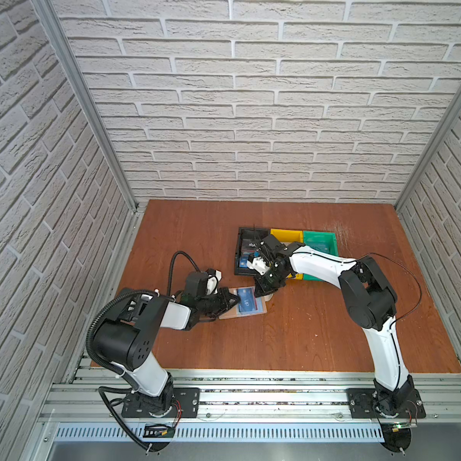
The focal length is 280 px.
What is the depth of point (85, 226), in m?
0.913
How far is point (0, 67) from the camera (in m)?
0.600
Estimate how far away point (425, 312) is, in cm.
93.9
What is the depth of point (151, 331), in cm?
48.9
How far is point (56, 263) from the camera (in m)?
0.777
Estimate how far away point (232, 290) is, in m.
0.971
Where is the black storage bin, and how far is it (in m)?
(247, 239), 1.096 m
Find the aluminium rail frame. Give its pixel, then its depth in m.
(250, 398), 0.789 m
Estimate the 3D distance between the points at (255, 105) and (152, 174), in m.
0.513
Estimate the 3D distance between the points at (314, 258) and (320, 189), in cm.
62.4
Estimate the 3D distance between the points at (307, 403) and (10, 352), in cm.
74.1
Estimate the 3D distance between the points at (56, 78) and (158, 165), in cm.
41.4
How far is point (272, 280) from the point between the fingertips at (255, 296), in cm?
13.3
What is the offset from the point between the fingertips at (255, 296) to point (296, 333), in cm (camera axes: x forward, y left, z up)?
-7.5, -13.0, -10.1
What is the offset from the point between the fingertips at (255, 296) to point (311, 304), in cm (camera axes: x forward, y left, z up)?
-0.4, -19.2, -2.5
